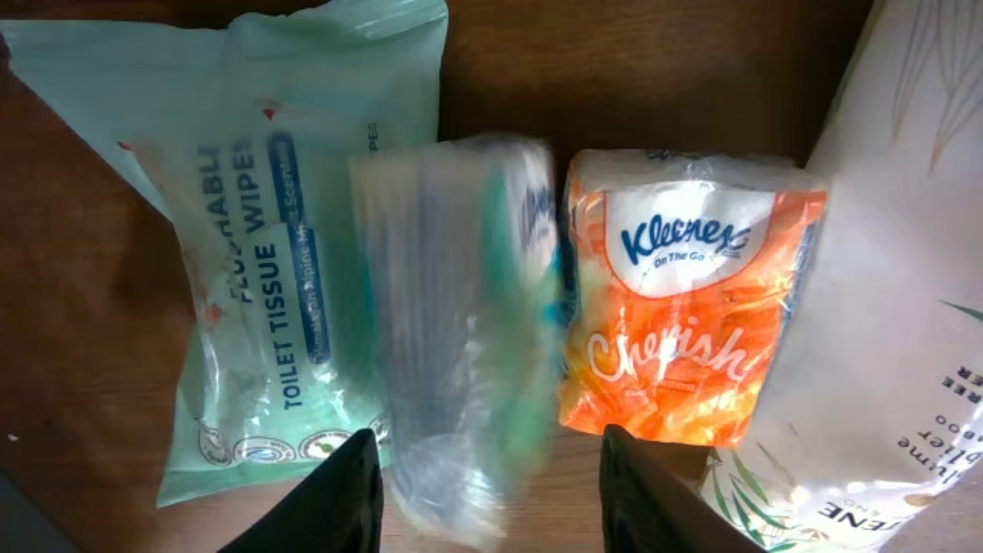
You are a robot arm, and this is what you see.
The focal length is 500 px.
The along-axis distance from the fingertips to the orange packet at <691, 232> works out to 2.4 centimeters.
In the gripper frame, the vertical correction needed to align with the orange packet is 3.6 centimeters up.
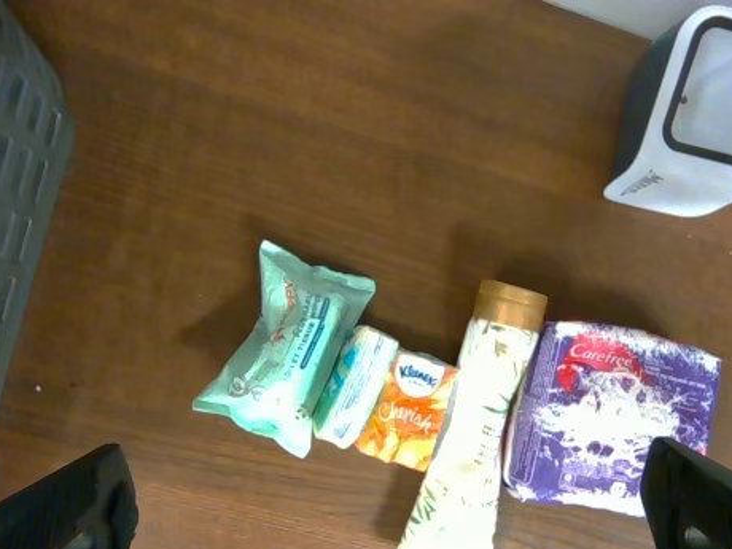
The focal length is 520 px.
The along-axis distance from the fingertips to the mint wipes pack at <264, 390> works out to 18.8 centimeters.
